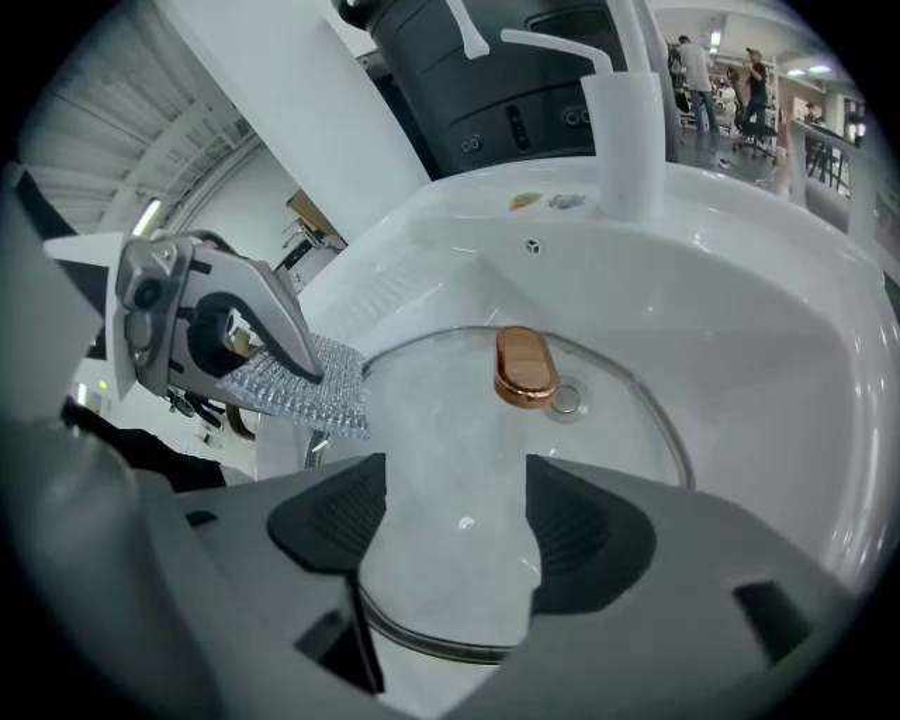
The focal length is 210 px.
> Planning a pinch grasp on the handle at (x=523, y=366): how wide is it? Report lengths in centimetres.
3.7 centimetres.
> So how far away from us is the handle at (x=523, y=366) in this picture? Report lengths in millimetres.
121 millimetres.
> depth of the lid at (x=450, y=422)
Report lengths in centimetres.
26.3 centimetres.
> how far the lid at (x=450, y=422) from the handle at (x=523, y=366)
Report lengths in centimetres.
17.0 centimetres.
